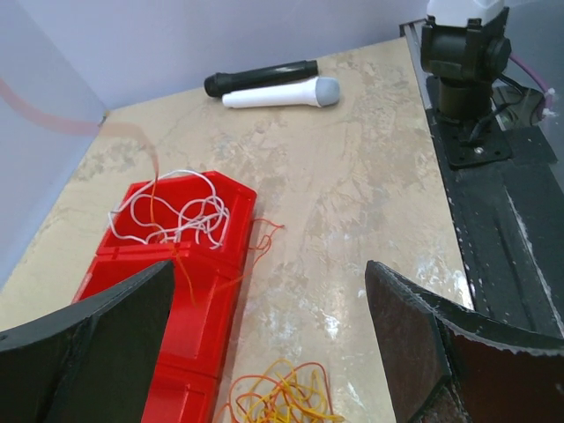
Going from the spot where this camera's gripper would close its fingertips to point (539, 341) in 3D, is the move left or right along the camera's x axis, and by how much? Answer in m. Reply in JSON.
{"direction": "right", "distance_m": 0.059}

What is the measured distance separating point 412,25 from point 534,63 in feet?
0.82

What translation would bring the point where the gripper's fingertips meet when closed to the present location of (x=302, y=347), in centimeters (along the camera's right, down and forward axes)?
(2.4, 11.6, 21.3)

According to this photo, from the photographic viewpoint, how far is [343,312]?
1.215ft

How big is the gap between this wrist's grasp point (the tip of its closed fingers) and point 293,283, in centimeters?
26.8

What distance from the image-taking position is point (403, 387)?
0.343 ft

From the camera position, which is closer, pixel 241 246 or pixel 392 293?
pixel 392 293

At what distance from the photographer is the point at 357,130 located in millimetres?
536

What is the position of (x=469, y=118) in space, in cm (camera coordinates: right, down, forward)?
(23.9, -12.6, 44.8)

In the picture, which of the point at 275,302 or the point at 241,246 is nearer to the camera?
the point at 275,302

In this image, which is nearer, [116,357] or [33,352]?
[33,352]

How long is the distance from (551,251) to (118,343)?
0.39 metres

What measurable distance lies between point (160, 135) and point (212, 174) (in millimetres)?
328

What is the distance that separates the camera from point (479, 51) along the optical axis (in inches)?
14.28

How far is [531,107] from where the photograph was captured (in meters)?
0.45

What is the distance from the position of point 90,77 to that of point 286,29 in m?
0.50

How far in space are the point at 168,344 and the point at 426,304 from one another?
0.38 m

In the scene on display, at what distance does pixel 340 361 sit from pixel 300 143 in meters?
0.34

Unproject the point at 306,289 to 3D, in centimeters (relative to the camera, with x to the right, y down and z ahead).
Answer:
(2.2, 8.7, 40.0)

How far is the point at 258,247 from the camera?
1.501 feet

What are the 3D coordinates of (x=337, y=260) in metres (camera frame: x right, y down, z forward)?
(0.059, 0.055, 0.410)

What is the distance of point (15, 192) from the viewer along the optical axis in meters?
0.64

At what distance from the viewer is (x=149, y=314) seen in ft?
0.40

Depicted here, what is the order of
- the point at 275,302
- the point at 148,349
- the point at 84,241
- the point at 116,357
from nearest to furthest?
the point at 116,357, the point at 148,349, the point at 275,302, the point at 84,241

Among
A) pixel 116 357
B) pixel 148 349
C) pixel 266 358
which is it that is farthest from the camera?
pixel 266 358

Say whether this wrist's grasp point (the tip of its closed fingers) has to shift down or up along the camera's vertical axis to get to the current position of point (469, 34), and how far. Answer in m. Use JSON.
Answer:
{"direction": "up", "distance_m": 0.213}

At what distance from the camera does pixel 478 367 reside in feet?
0.21
